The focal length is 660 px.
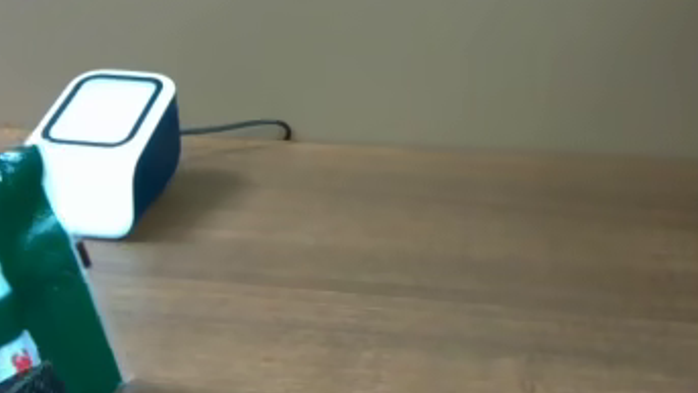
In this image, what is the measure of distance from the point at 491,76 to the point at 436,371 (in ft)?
1.048

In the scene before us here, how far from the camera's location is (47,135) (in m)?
0.486

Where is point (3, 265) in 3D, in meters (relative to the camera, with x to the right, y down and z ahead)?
(-0.144, 0.028, 0.284)

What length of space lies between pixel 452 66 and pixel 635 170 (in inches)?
7.62

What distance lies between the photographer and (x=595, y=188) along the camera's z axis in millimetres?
559

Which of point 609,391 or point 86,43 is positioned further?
point 86,43

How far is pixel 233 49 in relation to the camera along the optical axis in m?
0.608

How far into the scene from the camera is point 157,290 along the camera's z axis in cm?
43.4

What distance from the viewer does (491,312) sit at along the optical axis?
41.1 centimetres

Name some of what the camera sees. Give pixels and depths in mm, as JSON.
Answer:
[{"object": "scanner", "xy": [108, 147], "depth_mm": 474}]

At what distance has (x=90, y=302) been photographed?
1.076 ft

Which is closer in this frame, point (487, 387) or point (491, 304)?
point (487, 387)

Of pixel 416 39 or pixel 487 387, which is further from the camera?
pixel 416 39

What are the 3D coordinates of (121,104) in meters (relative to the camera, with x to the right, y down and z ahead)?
(-0.172, -0.070, 0.506)

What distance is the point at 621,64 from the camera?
578mm

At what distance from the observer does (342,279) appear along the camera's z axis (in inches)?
17.38

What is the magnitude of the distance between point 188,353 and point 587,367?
0.734 ft

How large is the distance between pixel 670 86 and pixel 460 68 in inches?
7.59
